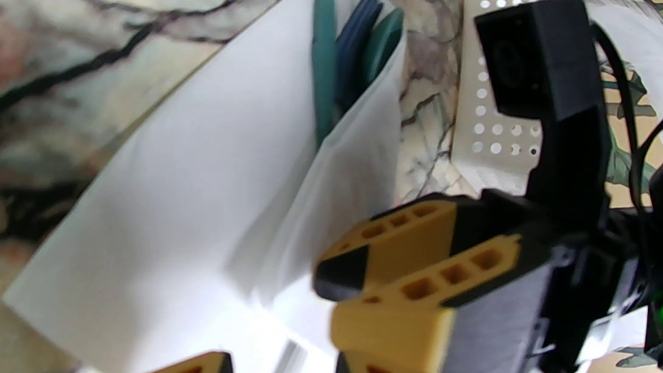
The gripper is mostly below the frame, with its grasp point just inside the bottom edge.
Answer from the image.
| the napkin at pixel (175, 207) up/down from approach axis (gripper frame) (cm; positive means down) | -2 |
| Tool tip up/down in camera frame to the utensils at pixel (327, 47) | up |
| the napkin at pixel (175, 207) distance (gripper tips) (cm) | 5 |
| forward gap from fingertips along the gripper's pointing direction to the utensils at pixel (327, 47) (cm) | 10 |
